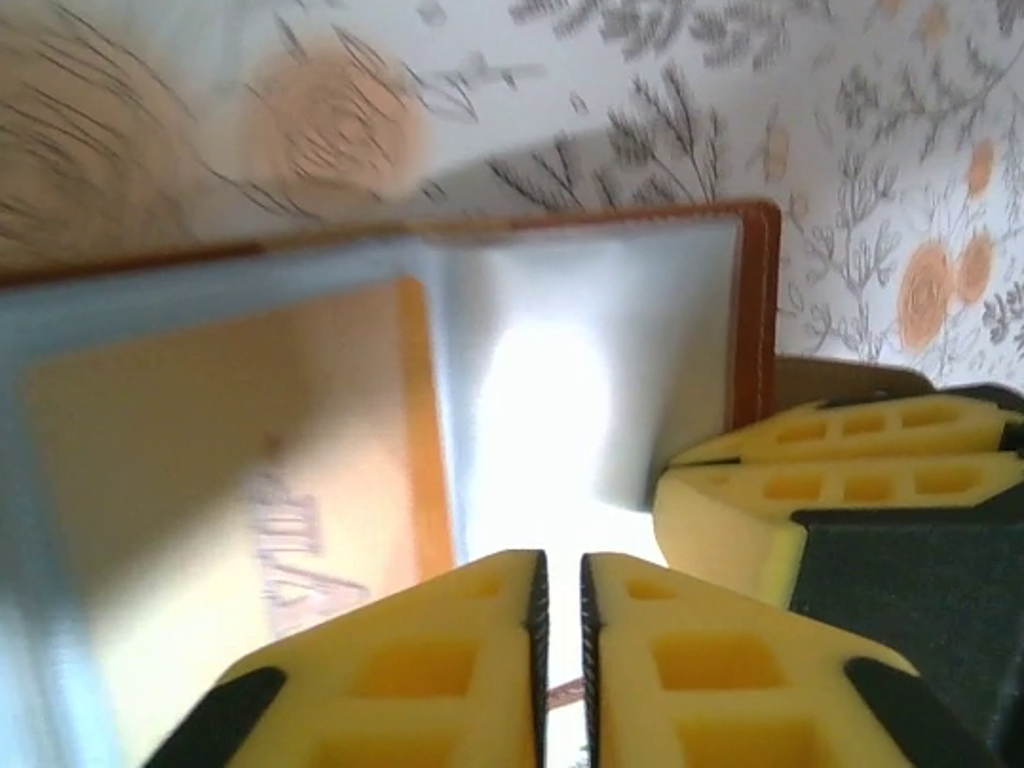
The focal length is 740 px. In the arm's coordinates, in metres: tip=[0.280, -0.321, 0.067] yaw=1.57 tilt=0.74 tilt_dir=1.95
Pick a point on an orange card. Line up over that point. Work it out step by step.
Orange card: at (223, 445)
Spot straight below the gripper: (413, 487)
Gap right in the picture ~ -0.029 m
Gap up in the picture ~ 0.015 m
Picture right, in the arm's axes = (cos(yaw), sin(yaw)) = (cos(1.57), sin(1.57)) = (0.001, 1.000)
Picture up, in the arm's axes = (-sin(yaw), cos(yaw)) = (-1.000, 0.001)
Move = gap right * picture right + gap up * picture up = -0.029 * (0.001, 1.000) + 0.015 * (-1.000, 0.001) = (-0.015, -0.029) m
Goal = tip + move = (0.280, -0.321) + (-0.015, -0.029) = (0.265, -0.350) m
Distance to move = sqrt((-0.015)**2 + (-0.029)**2) = 0.033 m
Lined up before moving (within 0.02 m)? 0.033 >= 0.02, so no
